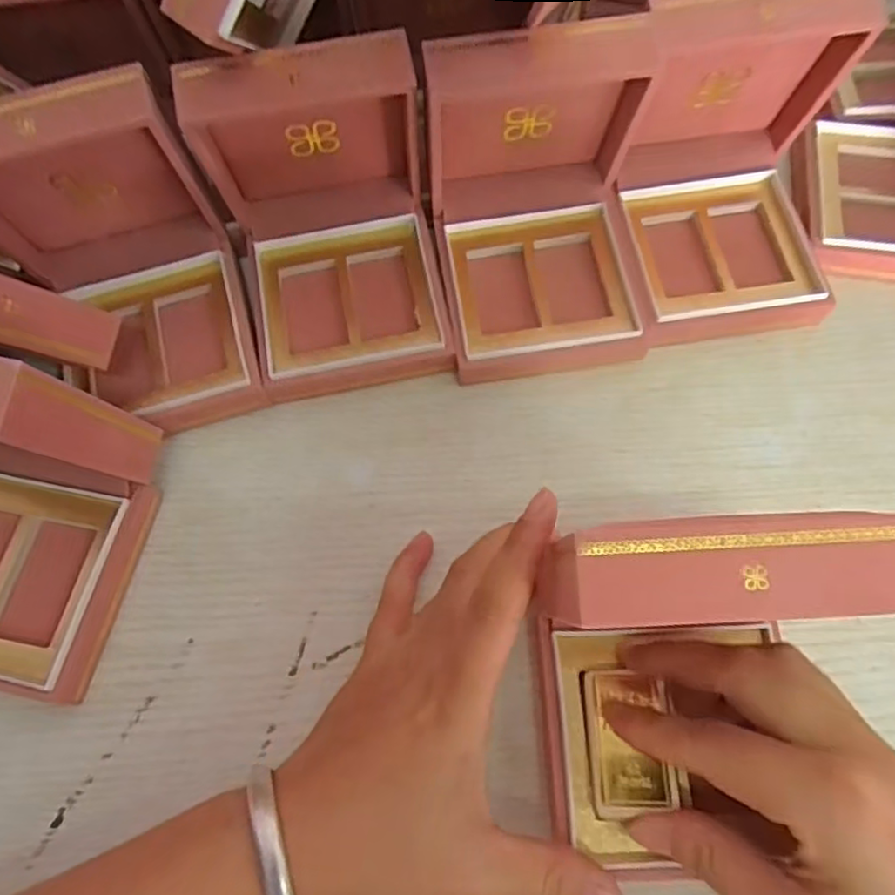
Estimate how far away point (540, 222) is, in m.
0.230
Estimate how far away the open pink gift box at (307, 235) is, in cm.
27.6
